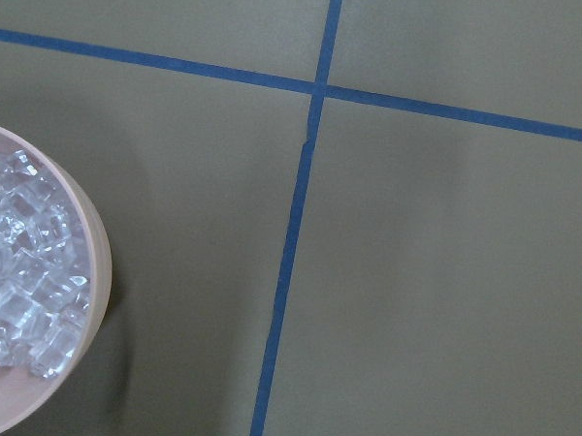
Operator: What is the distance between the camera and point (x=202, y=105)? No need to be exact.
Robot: 14 inches
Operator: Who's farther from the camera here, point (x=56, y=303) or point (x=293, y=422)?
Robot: Point (x=293, y=422)
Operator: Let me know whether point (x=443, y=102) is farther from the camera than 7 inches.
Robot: Yes
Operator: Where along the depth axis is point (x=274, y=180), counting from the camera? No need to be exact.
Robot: 14 inches
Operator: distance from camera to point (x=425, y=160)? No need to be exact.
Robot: 14 inches
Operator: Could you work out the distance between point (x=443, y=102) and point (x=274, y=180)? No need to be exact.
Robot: 6 inches
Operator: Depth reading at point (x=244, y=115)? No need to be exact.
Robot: 14 inches
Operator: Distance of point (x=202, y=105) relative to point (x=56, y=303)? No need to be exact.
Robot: 7 inches
